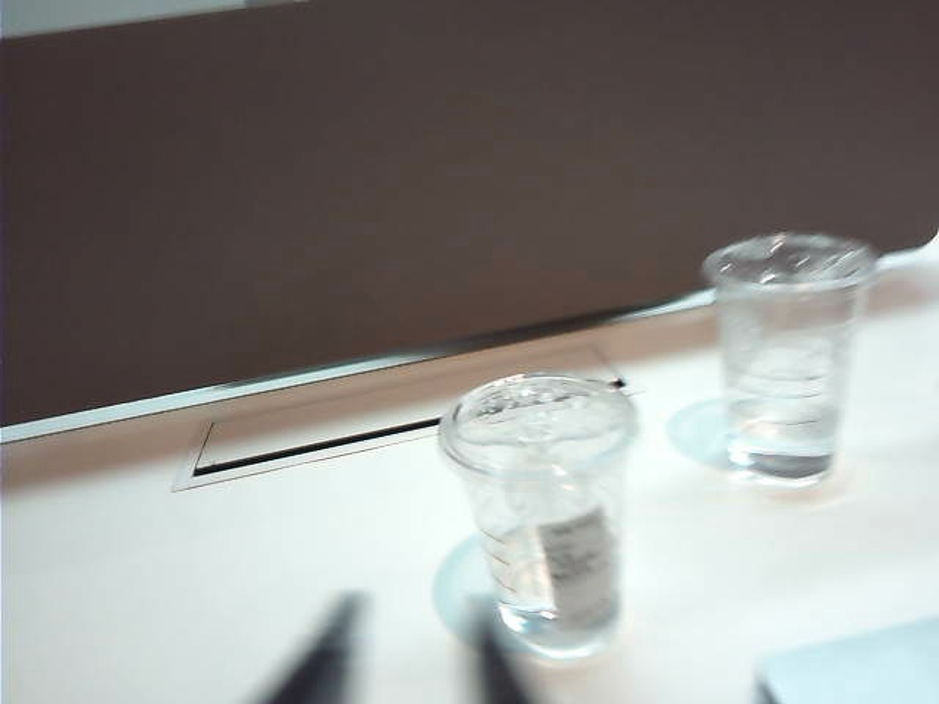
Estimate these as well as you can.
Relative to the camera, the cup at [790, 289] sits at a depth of 377 millimetres.
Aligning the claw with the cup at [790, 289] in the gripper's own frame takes 180 millimetres right and 72 millimetres down.
